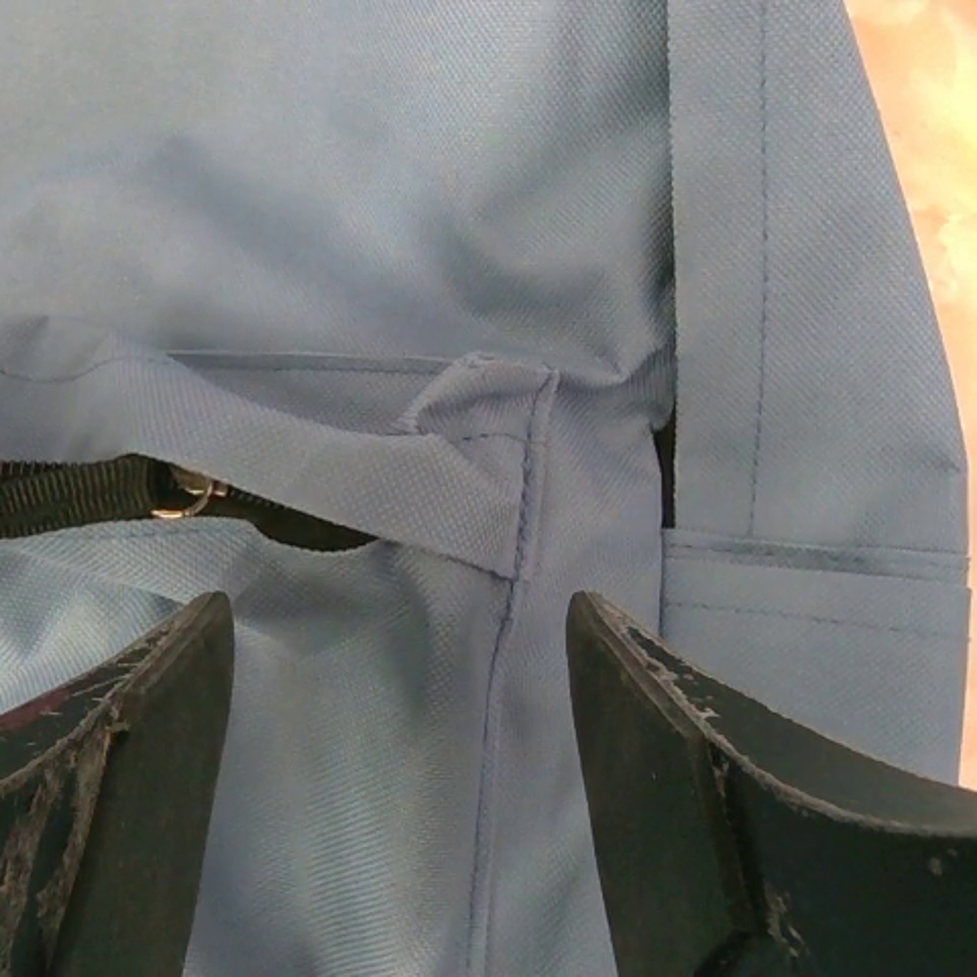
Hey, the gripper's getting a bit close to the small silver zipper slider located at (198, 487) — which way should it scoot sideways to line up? Left.
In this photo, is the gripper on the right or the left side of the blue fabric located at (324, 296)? Right.
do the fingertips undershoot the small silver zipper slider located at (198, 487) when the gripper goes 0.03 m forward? No.
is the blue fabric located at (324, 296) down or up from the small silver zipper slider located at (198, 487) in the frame Up.
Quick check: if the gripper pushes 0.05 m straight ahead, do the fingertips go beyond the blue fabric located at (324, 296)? No.
